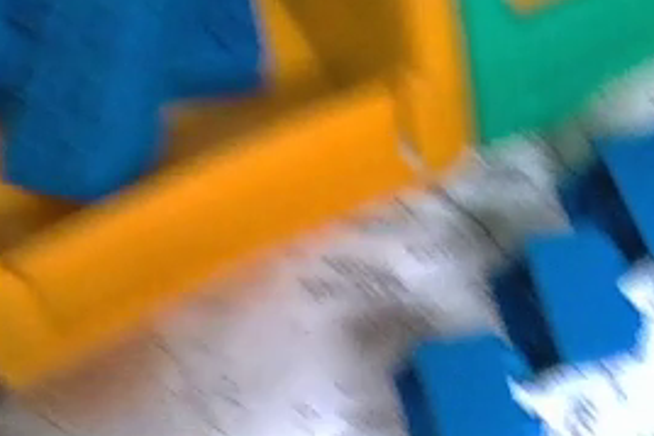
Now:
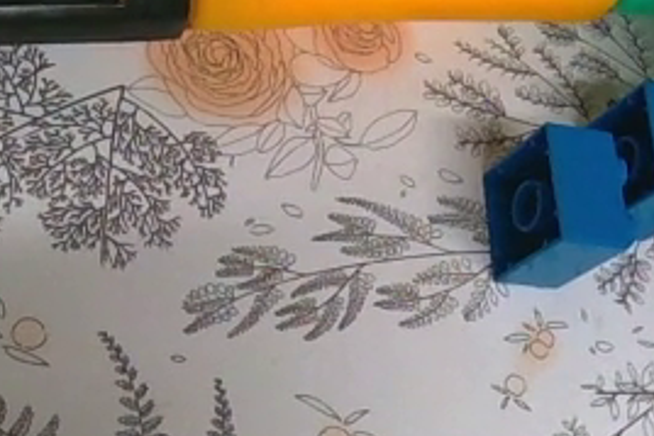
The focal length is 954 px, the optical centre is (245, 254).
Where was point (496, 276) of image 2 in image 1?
out of view
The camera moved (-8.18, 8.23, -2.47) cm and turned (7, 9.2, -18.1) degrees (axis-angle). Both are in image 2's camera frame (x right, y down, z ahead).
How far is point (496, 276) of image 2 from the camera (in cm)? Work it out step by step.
Same point in image 1: out of view, so can't triangulate
Depth ~ 24.8 cm
